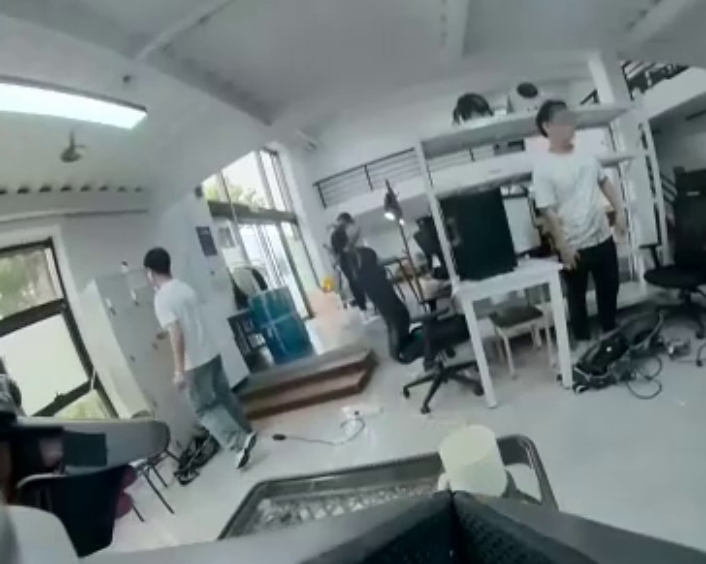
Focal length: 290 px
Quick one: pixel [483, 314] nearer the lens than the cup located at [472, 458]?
no

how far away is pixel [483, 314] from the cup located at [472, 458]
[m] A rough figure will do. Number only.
2.0

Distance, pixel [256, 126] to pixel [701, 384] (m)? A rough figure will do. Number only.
4.1

